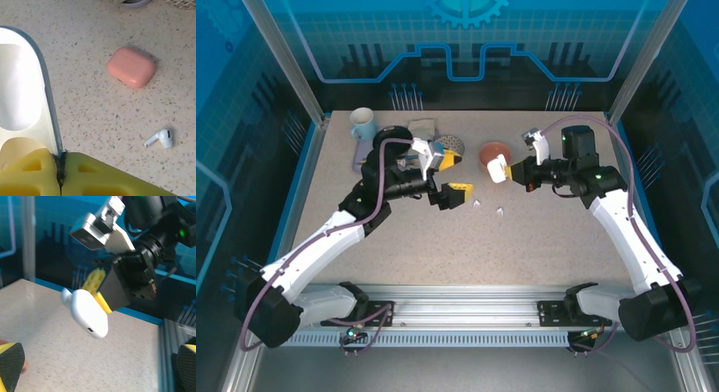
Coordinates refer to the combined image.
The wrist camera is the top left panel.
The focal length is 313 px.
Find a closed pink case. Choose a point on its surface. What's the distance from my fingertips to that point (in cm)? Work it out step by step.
Where the fingertips would meet: at (62, 168), depth ≈ 9.3 cm
Closed pink case: at (131, 67), depth ≈ 40.0 cm
Forward = object depth - fingertip depth = 40.0 - 9.3 = 30.7 cm
Right of the fingertips ≈ 9.3 cm
Down from the fingertips ≈ -1.6 cm
Total distance = √(forward² + right² + down²) = √(30.7² + 9.3² + (-1.6)²) = 32.1 cm
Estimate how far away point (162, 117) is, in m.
0.371
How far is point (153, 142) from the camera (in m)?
0.361
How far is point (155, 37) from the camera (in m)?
0.430
